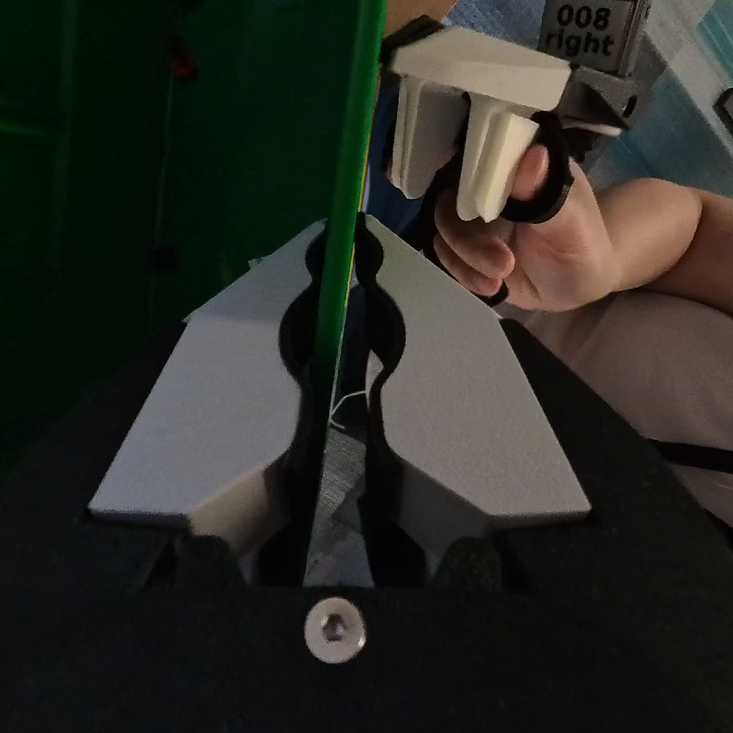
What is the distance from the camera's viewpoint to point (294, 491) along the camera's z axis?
3.06 inches

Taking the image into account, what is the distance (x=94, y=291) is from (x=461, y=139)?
0.151m

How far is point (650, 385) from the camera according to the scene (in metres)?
0.386

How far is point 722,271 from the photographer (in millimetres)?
366

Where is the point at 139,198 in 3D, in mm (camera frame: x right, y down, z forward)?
(-83, -63, 179)

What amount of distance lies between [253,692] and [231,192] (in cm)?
17.0

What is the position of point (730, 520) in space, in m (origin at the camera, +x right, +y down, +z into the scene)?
(0.220, 0.086, 0.346)

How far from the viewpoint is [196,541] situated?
65mm

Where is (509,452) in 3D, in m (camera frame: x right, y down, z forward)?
(0.020, 0.010, 0.076)

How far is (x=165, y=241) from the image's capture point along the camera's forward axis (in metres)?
0.196

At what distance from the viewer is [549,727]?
5.1 centimetres

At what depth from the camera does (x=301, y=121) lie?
0.570 feet

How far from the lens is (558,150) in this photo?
0.176 m

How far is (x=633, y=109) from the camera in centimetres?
17.4
